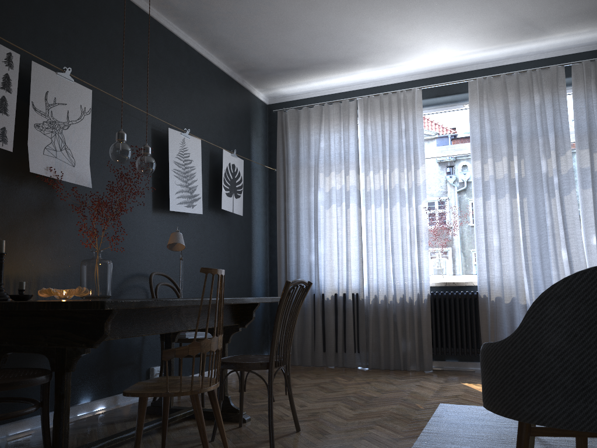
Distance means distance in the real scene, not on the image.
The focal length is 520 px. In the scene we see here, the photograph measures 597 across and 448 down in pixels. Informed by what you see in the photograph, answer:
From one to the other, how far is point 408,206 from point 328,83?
5.39 ft

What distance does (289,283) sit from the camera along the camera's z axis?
2.56m

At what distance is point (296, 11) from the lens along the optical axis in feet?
13.7

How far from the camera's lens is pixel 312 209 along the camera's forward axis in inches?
218

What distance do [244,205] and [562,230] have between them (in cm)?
302

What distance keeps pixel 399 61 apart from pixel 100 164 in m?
3.07

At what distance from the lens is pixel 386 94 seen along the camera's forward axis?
533 centimetres

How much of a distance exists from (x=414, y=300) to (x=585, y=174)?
1.87m

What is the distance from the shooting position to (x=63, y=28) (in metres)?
3.26

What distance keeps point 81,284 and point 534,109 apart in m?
4.08

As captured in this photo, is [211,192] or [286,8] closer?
[286,8]

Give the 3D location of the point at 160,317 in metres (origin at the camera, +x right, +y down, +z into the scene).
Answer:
(-0.64, 0.39, 2.41)

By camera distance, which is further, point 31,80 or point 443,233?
point 443,233

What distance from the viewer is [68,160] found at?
312cm

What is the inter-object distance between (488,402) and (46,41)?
10.2ft

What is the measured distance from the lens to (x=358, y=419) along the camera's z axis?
9.99ft

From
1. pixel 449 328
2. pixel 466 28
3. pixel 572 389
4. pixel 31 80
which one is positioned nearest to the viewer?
pixel 572 389

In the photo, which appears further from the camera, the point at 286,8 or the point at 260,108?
the point at 260,108

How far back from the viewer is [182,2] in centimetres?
401

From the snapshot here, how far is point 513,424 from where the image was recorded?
286 cm

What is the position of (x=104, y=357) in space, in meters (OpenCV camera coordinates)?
(-1.29, 0.83, 3.43)

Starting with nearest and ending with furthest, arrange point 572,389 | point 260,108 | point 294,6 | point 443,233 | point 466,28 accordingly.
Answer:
point 572,389, point 294,6, point 466,28, point 443,233, point 260,108

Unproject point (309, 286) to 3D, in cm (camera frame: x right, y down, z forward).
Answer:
(6, 30, 283)
